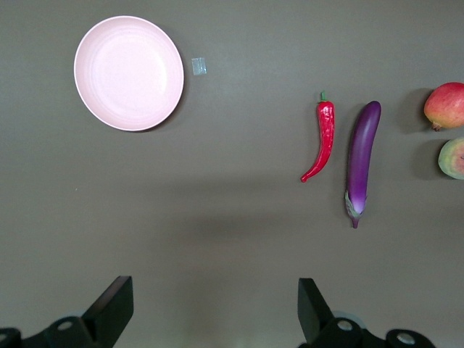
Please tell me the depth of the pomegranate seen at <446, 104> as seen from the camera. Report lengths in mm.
Approximately 488 millimetres.
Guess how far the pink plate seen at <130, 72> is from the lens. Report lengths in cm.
51.9 centimetres, roughly.
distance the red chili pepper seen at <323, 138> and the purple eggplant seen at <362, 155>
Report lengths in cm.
It's about 7.7 centimetres.
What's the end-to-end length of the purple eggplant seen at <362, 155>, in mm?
Somewhere around 227 millimetres.
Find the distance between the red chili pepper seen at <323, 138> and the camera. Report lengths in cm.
Approximately 53.8 centimetres.
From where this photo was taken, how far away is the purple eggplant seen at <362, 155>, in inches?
20.7 inches or so.
